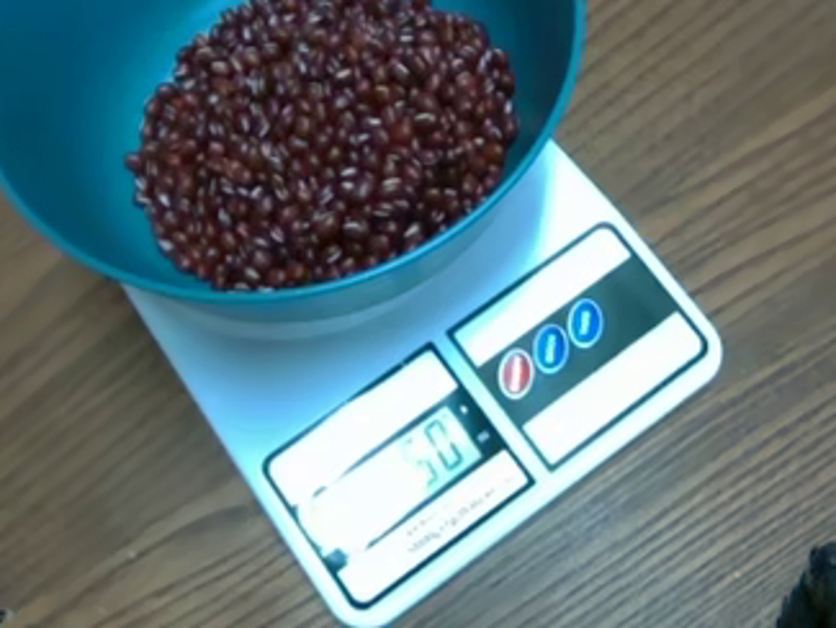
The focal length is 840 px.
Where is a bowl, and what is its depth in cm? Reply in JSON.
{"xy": [57, 1], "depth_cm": 25.5}
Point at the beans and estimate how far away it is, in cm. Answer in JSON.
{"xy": [327, 129], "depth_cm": 26.1}
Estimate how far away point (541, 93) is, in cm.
23.9
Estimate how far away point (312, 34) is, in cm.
28.2
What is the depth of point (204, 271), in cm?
26.1
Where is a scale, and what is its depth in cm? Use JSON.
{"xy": [572, 335], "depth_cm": 27.3}
